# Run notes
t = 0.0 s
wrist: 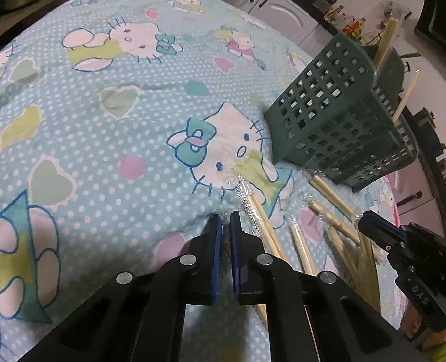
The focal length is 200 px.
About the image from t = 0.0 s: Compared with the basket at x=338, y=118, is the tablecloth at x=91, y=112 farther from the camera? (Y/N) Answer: N.
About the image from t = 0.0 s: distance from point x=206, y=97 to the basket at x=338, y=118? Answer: About 0.111m apart.
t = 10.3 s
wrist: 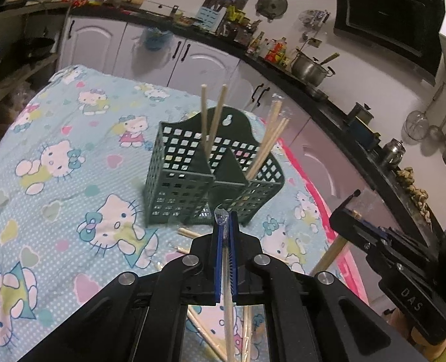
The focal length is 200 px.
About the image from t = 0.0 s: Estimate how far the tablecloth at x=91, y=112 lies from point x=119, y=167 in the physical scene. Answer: They're about 0.046m apart.
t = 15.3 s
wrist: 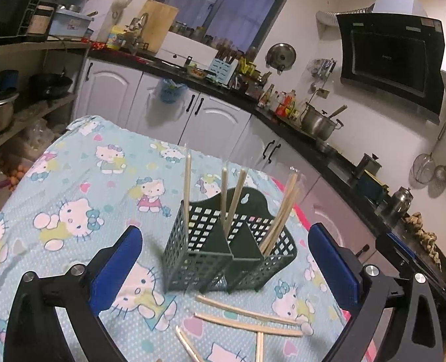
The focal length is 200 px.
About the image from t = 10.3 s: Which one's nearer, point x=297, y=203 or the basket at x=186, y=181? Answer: The basket at x=186, y=181 sits closer.
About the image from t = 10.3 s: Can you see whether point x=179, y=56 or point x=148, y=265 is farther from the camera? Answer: Point x=179, y=56 lies farther out.
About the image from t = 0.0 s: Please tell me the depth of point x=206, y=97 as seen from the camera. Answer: That's 0.167m.
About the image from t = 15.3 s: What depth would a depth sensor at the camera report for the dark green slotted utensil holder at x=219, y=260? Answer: About 0.236m from the camera.
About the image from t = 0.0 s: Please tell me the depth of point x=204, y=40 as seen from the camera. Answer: Its depth is about 0.217m.
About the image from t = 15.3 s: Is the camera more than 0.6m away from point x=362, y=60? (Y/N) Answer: Y.
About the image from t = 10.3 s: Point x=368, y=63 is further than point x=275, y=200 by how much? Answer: About 0.484m further away.
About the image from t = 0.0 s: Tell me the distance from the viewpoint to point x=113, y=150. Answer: The depth is 0.106m.
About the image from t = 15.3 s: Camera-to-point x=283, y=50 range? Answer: Roughly 1.608m.
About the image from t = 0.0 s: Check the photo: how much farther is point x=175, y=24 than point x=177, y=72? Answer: 0.043m behind.
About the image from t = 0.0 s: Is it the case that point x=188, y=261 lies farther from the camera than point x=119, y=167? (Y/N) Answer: N.
